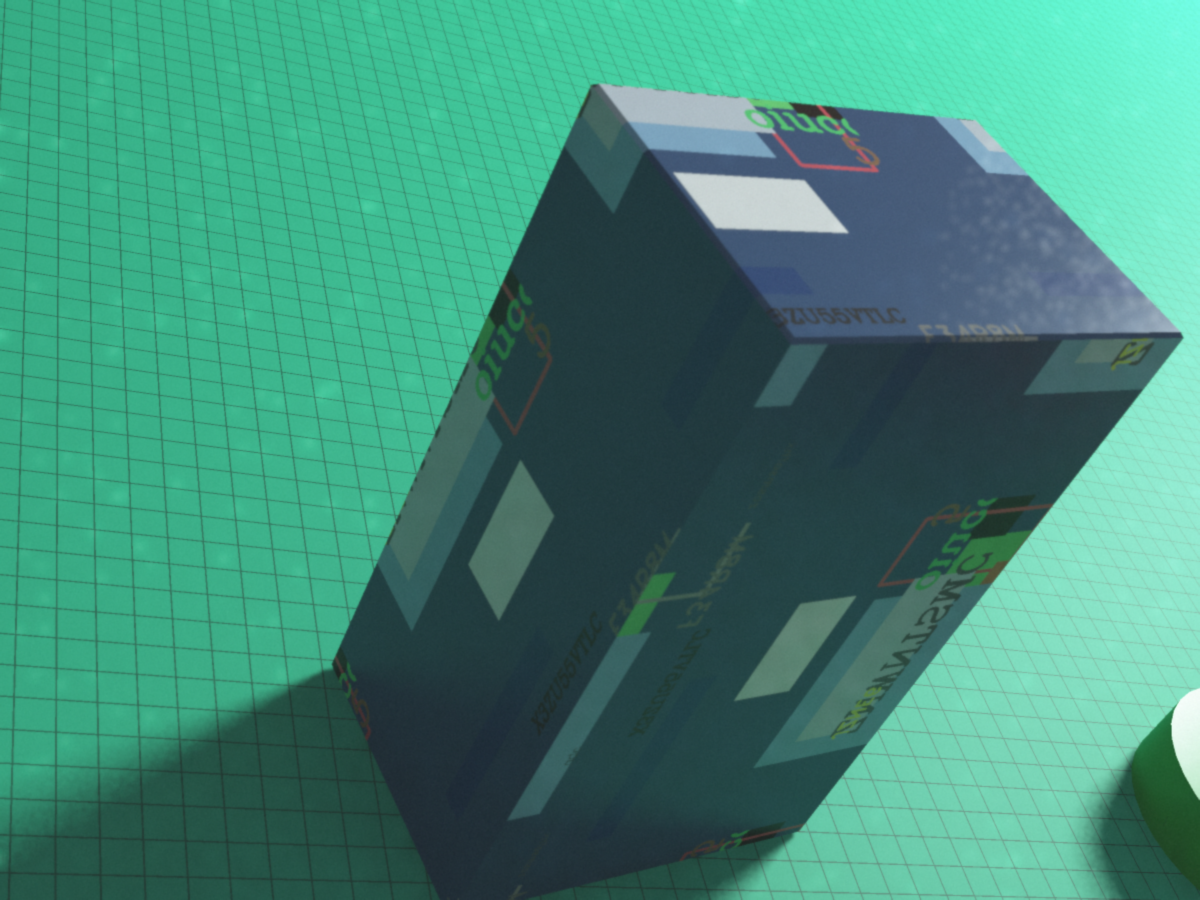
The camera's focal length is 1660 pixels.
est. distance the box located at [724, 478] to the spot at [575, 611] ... 46 mm
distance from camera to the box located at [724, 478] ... 263 mm
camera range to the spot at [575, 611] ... 293 mm
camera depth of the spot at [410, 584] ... 341 mm
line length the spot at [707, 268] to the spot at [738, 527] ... 45 mm
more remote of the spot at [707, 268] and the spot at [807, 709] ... the spot at [807, 709]
